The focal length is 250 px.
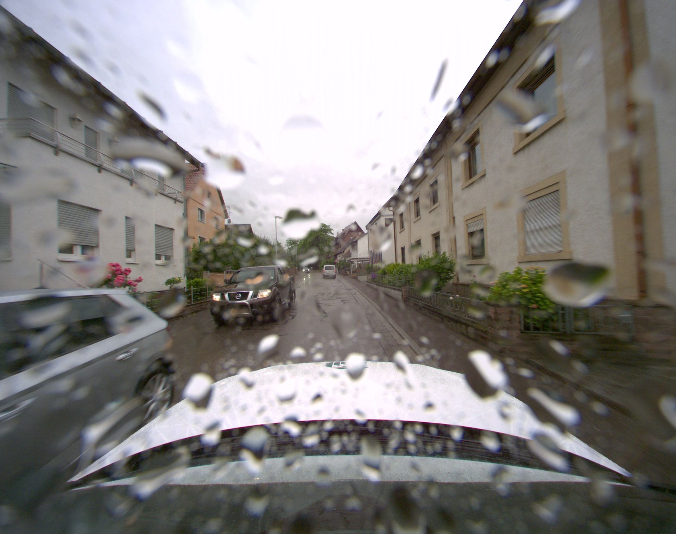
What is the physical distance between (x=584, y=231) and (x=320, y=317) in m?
6.30

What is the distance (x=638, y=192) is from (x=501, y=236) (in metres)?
3.25

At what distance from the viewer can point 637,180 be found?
3674 mm

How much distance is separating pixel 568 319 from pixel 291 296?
867 centimetres

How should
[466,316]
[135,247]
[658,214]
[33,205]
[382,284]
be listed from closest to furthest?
1. [658,214]
2. [466,316]
3. [33,205]
4. [135,247]
5. [382,284]

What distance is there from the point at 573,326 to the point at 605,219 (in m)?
1.91

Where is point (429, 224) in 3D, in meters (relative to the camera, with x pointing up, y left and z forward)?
(1.97, -4.29, 12.44)

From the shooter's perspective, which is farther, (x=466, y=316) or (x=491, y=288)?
(x=466, y=316)

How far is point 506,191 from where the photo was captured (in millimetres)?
6670

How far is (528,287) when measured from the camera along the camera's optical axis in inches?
166

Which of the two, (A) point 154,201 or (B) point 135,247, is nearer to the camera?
(B) point 135,247

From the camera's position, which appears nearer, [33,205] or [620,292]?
[620,292]

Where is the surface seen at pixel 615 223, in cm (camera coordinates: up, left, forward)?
(66, -427, 396)

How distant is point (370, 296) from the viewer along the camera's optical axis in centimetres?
1234

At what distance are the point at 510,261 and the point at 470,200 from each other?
2.89 meters

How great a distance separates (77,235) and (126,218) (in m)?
1.65

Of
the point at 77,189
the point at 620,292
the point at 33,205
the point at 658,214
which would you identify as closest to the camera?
the point at 658,214

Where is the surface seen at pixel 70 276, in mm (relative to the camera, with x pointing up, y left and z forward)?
(-275, 6894, 6404)

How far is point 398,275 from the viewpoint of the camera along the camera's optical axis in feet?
39.4

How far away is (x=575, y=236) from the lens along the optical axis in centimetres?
471

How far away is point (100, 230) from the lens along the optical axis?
731 centimetres

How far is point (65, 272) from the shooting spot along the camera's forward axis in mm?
5676

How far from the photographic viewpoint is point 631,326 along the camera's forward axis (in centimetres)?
355
